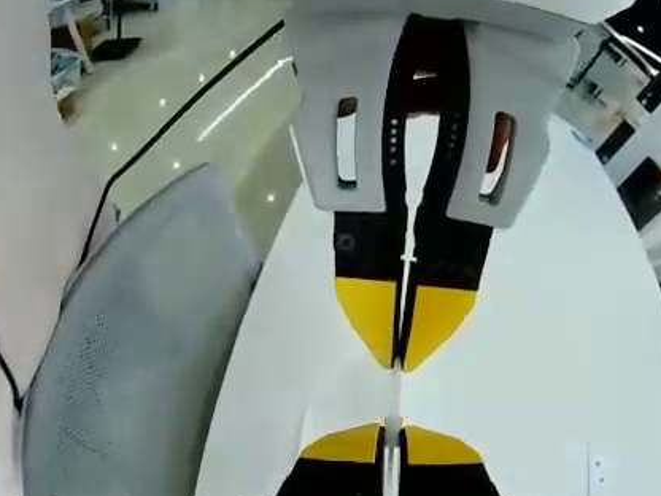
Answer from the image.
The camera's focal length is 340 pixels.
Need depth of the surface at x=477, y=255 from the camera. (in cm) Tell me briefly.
In this image, the depth of the surface at x=477, y=255 is roughly 9.6cm.
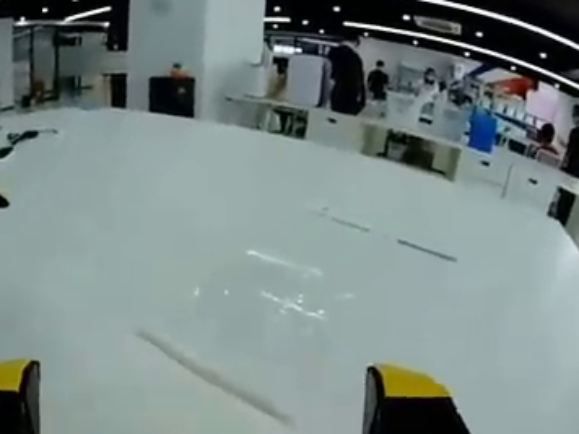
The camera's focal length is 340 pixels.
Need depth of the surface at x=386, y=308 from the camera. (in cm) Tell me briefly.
In this image, the depth of the surface at x=386, y=308 is roughly 40.6cm.
